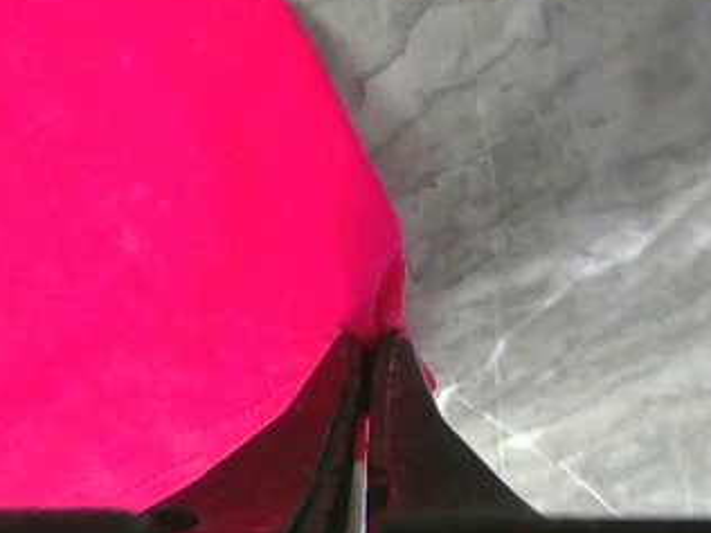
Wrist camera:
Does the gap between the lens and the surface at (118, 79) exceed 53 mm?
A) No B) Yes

B

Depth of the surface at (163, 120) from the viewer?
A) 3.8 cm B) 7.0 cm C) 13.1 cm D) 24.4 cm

C

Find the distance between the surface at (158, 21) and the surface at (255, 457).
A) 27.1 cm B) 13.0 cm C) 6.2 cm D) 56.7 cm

C

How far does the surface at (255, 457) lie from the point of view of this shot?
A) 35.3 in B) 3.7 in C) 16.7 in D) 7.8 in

B

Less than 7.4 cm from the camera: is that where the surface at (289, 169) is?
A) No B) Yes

A

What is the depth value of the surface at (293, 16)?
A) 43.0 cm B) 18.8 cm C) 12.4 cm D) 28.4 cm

C

